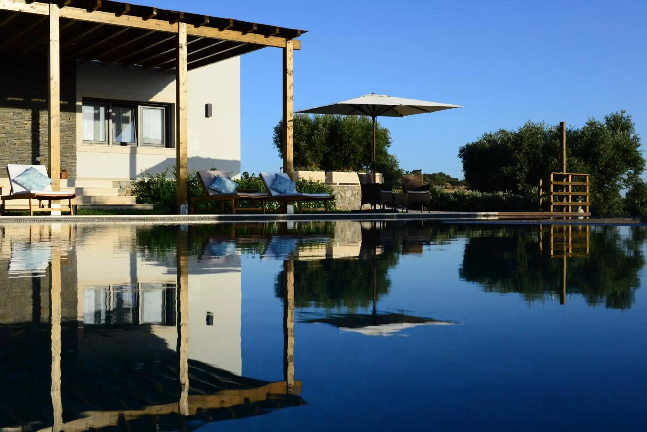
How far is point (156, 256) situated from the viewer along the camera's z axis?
6.20 metres

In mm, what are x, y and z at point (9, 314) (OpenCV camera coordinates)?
(-1414, 441, 3213)

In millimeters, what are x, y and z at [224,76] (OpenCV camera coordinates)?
(-3110, -4380, 22359)

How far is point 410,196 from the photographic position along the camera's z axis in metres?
19.1

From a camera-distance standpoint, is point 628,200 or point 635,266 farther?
point 628,200

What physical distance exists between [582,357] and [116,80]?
20430 millimetres

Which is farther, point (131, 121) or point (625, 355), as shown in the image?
point (131, 121)

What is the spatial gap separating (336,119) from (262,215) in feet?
84.9

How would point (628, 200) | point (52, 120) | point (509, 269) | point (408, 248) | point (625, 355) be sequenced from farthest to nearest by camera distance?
point (628, 200)
point (52, 120)
point (408, 248)
point (509, 269)
point (625, 355)

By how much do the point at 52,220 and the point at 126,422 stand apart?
41.8 ft

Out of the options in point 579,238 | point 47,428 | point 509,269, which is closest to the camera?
point 47,428

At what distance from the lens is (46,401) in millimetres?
1835

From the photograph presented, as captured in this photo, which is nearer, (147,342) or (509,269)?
(147,342)

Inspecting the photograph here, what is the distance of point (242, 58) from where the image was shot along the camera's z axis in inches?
896

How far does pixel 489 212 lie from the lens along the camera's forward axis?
22531mm

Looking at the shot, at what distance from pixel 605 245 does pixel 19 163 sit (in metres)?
16.8

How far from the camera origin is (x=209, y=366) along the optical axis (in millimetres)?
2246

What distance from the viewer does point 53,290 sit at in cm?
397

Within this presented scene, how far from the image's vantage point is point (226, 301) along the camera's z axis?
11.9 ft

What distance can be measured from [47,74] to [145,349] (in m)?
15.7

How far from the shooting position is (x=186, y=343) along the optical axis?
257cm

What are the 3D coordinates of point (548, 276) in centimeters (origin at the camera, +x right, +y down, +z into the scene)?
(149, 40, 471)

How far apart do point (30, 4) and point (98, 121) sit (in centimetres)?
694
